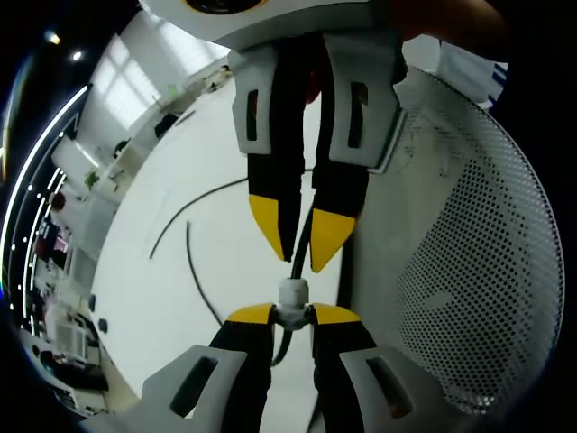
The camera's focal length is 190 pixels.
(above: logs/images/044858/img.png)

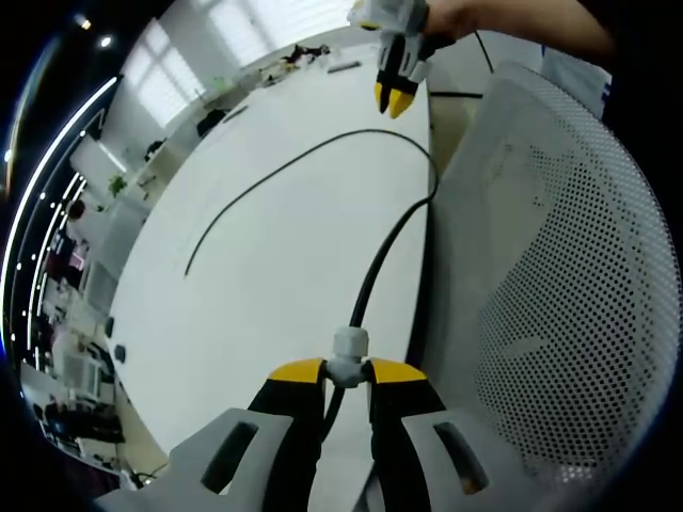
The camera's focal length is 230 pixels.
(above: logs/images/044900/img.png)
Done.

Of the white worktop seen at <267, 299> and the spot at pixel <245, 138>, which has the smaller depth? the white worktop seen at <267, 299>
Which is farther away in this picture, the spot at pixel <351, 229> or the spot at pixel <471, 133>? the spot at pixel <351, 229>
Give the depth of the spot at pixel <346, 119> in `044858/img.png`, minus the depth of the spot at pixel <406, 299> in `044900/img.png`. -203mm
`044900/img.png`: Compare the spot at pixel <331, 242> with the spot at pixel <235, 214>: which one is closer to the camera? the spot at pixel <331, 242>
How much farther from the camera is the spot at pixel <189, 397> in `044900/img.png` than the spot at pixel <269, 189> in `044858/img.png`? 192mm
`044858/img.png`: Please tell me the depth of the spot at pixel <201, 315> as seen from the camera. 295mm
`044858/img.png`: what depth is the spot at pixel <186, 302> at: 319mm
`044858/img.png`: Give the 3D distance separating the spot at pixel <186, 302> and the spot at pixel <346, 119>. 405mm
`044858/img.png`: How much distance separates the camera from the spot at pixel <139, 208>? 601mm
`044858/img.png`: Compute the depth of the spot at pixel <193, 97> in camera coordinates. 1782mm
